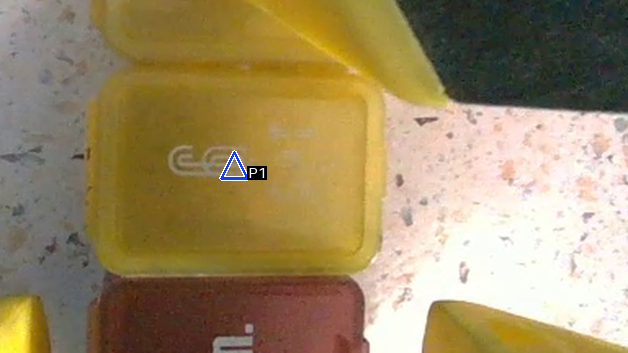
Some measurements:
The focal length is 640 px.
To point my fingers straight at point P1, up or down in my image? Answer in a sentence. Pointing the TCP at point P1 means moving it in the image up.
